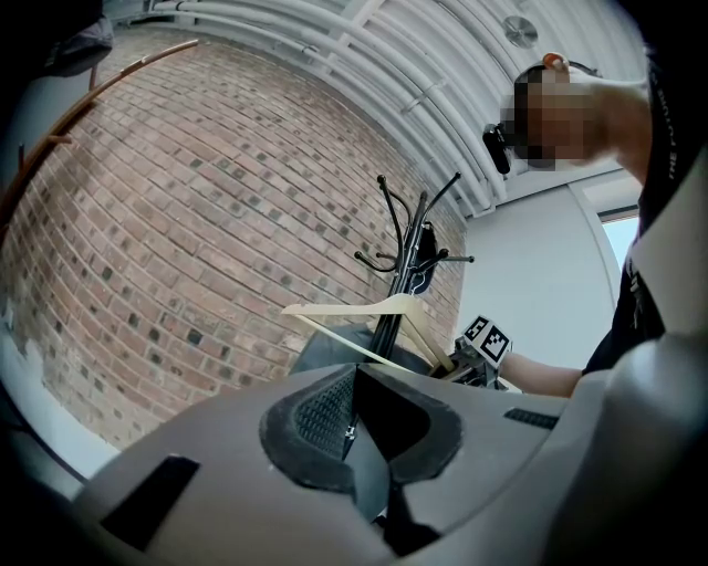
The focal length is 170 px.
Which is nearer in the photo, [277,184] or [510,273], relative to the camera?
[277,184]

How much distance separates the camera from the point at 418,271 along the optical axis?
1.321 feet

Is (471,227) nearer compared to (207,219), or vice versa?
(207,219)

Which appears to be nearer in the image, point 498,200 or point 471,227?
point 498,200

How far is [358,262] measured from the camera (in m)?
0.70

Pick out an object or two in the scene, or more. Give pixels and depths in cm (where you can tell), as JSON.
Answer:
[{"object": "rack", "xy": [409, 260], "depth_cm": 42.7}, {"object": "hanger", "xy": [371, 322]}]

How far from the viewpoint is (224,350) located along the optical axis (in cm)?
40.5

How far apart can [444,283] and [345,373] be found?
1.15 metres

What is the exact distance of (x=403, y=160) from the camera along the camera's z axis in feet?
3.29

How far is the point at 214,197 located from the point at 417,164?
4.415 ft

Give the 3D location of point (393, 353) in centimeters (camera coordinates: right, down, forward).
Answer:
(9.4, 17.3, 38.4)

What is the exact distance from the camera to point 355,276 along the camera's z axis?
684 mm

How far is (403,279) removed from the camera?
408 millimetres

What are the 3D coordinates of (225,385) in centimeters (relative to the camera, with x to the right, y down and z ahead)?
(-39.7, 31.6, 38.7)

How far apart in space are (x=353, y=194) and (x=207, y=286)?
0.69 metres

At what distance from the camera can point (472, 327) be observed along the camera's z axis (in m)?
0.30

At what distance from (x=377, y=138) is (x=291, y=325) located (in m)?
1.21

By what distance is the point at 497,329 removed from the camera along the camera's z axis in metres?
0.25
